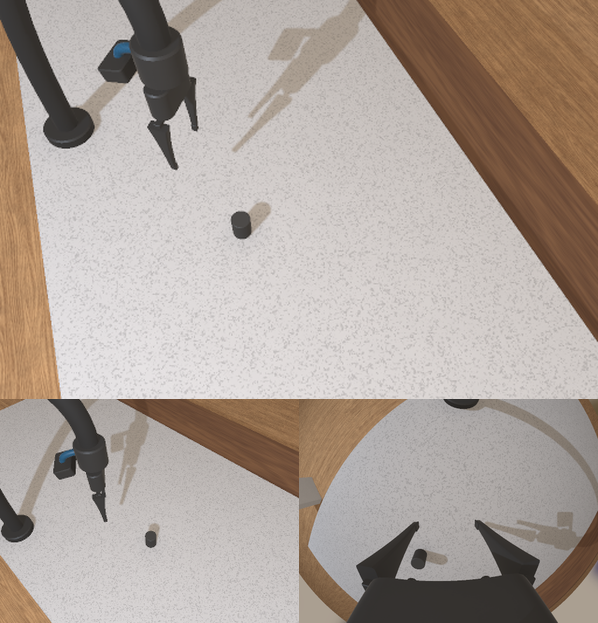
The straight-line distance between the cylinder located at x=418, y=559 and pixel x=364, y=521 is 172 millimetres.
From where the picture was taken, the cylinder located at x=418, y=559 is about 250 millimetres away.
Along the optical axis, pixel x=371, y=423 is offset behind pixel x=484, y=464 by 594 millimetres.
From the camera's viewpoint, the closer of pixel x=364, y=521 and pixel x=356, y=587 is pixel x=364, y=521.
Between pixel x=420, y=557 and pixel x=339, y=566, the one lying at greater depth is pixel x=339, y=566.
